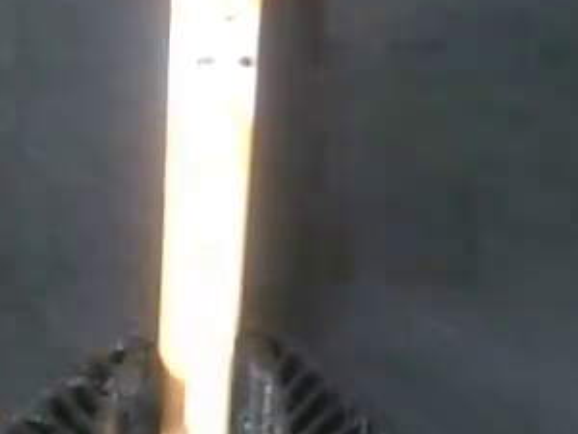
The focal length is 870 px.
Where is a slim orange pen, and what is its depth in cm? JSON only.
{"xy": [214, 80], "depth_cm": 11.1}
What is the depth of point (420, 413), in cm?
14.5
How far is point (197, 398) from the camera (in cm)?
12.4
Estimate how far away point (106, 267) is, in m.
0.139
